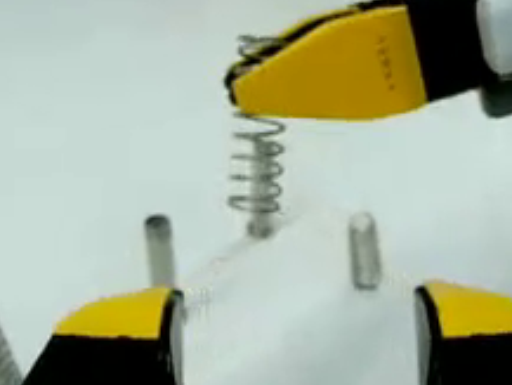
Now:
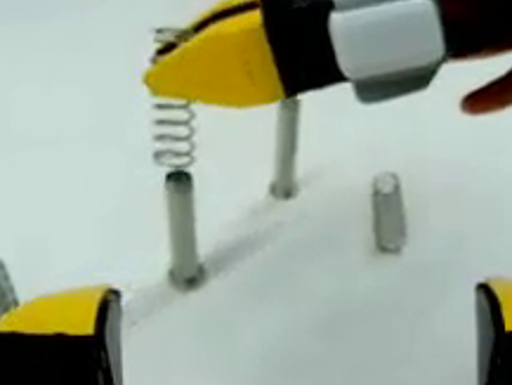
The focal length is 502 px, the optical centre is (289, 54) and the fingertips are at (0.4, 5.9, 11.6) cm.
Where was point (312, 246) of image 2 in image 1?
[290, 283]
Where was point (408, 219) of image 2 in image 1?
[384, 256]
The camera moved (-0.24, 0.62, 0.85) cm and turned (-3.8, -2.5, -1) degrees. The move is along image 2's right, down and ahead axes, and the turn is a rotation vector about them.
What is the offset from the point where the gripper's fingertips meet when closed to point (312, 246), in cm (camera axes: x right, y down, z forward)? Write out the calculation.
Match in image 1: (290, 283)
Lens distortion: too large to triangulate
Depth ≈ 23.5 cm
Right of the camera ≈ 1.2 cm
Down from the camera ≈ 9.5 cm
From the fingertips = (right, down, depth) - fingertips = (1.2, 9.5, 23.5) - (0.4, 5.9, 11.6) = (0.8, 3.6, 11.9) cm
If I closed now, would that point be between the fingertips? no
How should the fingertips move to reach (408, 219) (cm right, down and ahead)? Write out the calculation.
Match in image 1: (384, 256)
Lens distortion: too large to triangulate
Depth ≈ 25.8 cm
Right of the camera ≈ 6.5 cm
Down from the camera ≈ 9.0 cm
From the fingertips = (right, down, depth) - fingertips = (6.5, 9.0, 25.8) - (0.4, 5.9, 11.6) = (6.1, 3.1, 14.2) cm
If I closed now, would that point be between the fingertips? no
